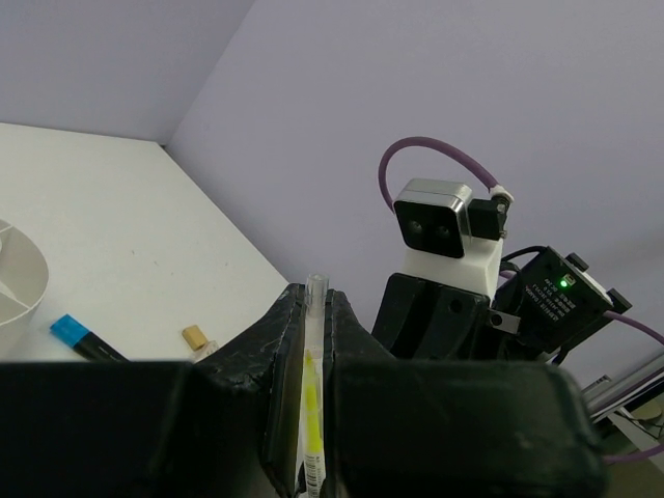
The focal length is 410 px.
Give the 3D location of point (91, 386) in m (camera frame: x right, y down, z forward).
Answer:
(-0.019, 0.011, 0.032)

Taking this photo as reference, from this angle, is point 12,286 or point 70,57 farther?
point 70,57

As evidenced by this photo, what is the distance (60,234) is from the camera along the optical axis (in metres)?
0.546

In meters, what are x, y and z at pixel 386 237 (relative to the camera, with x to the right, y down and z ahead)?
(0.107, -0.031, 0.804)

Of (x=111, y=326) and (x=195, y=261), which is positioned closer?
(x=111, y=326)

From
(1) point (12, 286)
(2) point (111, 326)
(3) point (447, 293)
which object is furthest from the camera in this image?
(2) point (111, 326)

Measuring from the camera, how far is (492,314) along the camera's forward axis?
0.219 meters

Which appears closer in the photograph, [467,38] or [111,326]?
[111,326]

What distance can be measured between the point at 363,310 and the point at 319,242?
0.170m

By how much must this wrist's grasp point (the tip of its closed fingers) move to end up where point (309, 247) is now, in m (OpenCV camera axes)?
(-0.041, -0.028, 0.718)

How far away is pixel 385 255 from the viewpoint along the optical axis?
811 millimetres

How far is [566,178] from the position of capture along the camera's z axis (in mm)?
676

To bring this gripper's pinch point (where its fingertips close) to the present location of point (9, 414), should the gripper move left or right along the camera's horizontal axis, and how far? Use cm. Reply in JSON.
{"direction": "left", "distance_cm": 1.9}

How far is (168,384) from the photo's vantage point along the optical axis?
3.3cm

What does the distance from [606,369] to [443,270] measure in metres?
0.655

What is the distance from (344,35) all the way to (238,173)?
0.359 m

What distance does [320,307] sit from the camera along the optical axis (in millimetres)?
135

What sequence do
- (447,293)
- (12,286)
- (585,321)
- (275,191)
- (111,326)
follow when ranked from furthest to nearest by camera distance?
(275,191) → (111,326) → (12,286) → (585,321) → (447,293)

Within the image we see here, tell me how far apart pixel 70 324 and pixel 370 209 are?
0.541 metres

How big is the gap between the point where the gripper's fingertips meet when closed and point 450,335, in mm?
94

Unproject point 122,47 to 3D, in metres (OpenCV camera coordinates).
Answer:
(-0.356, -0.350, 0.686)

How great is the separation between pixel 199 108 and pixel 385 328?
84.4cm

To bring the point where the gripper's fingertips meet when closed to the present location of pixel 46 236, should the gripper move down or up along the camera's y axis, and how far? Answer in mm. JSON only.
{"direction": "up", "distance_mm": 39}

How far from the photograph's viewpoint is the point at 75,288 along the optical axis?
0.497 metres

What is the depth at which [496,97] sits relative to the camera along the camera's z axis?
69.5 cm

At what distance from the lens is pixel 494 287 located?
0.781ft

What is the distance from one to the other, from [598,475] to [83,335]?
511 millimetres
